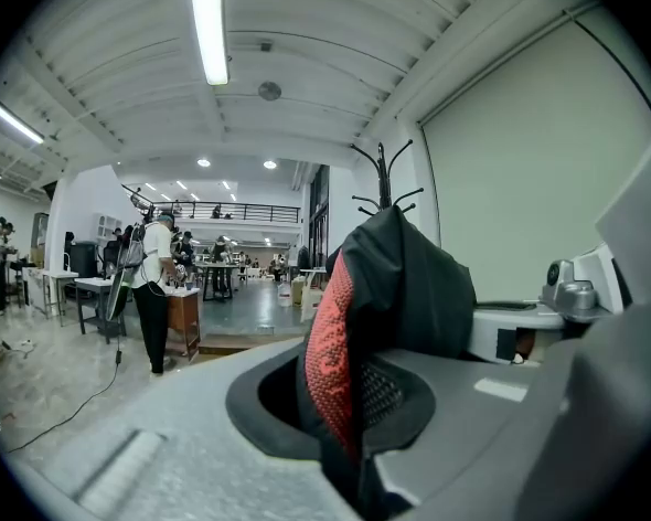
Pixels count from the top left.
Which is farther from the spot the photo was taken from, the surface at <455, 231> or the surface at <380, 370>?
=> surface at <455, 231>
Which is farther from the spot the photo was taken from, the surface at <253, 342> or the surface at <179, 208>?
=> surface at <179, 208>
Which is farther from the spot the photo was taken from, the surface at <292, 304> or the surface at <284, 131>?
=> surface at <292, 304>
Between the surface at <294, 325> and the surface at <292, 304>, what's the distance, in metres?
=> 0.97
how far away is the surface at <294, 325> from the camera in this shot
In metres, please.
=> 2.26
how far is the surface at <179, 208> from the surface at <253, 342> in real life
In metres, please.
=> 4.91
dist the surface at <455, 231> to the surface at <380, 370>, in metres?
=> 1.50
